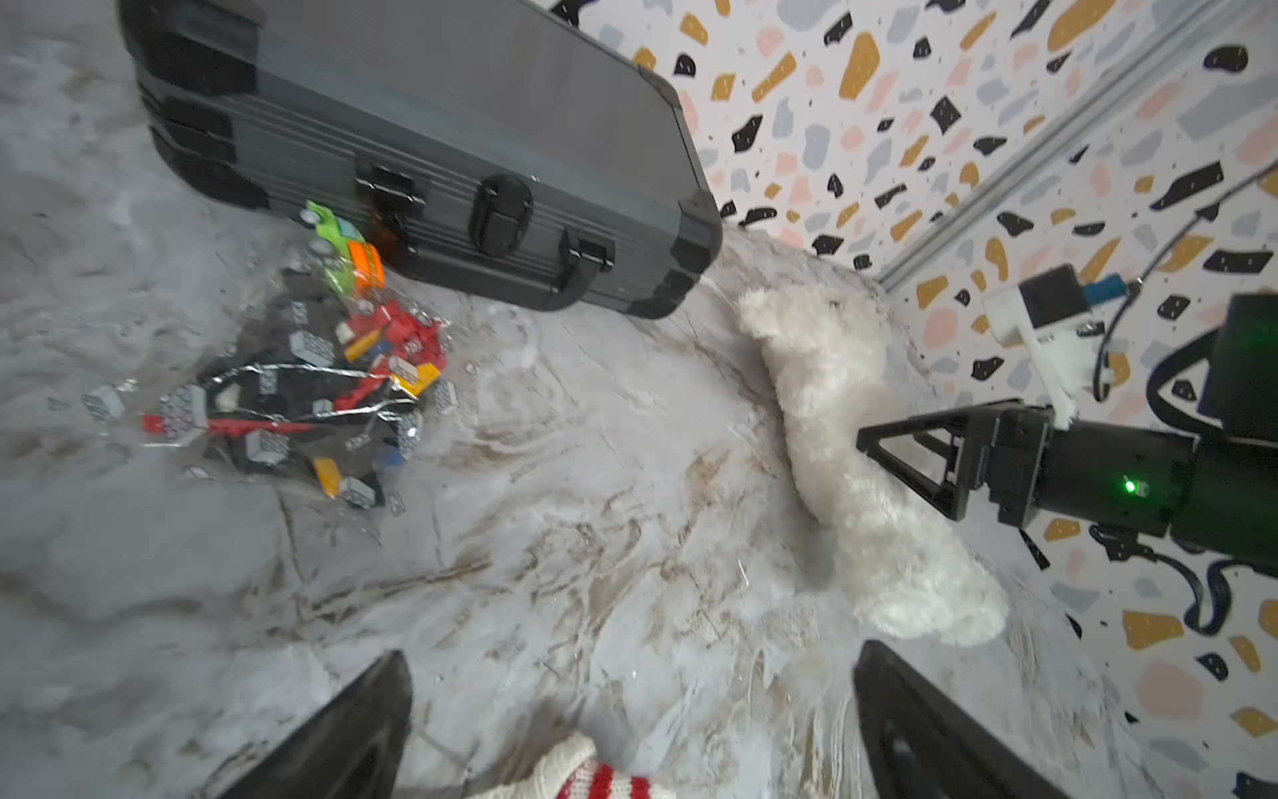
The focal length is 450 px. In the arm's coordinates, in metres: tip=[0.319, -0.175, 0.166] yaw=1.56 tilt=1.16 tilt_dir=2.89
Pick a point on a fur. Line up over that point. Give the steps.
Fur: at (916, 586)
Spot straight below the gripper: (462, 731)
Error right in the image ≈ 0.252 m
Error up in the image ≈ 0.074 m
Image right, in the arm's axes = (cos(yaw), sin(yaw)) = (cos(1.56), sin(1.56)) = (0.011, 1.000)
Image up, in the arm's axes = (-sin(yaw), cos(yaw)) = (-1.000, 0.011)
Move = error right · image right + error up · image up = 0.252 · (0.011, 1.000) + 0.074 · (-1.000, 0.011) = (-0.071, 0.253) m
Target = tip + move = (0.319, -0.175) + (-0.071, 0.253) = (0.248, 0.078) m
Distance to move = √((-0.071)² + 0.253²) = 0.263 m
Lined up already (within 0.02 m)? 0.263 ≥ 0.02, so no
